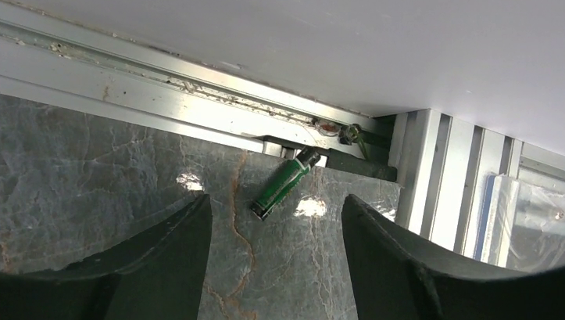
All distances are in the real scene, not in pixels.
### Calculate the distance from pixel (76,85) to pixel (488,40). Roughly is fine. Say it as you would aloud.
one hundred ninety-one millimetres

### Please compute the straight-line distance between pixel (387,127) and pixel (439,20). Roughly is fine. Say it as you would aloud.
one hundred forty-four millimetres

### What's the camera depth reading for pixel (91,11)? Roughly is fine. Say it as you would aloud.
one hundred fifty-nine millimetres

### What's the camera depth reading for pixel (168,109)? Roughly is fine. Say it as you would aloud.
one hundred ninety-five millimetres

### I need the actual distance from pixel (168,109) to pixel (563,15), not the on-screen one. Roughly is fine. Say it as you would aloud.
one hundred seventy-seven millimetres

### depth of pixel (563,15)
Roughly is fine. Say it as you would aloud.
ninety-four millimetres

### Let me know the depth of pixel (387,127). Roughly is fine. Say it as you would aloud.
two hundred fifty millimetres

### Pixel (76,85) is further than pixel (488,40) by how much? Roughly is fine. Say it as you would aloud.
sixty-three millimetres

